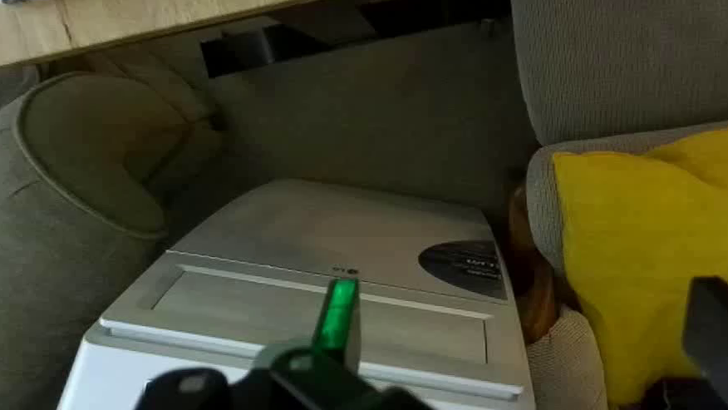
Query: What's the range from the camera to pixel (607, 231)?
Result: 78.0 cm
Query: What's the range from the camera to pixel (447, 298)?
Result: 73.4 cm
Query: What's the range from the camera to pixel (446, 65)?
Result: 131.8 cm
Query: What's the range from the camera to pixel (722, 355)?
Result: 13.5 cm
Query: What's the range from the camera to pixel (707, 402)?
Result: 78.1 cm
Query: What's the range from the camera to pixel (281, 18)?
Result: 79.9 cm
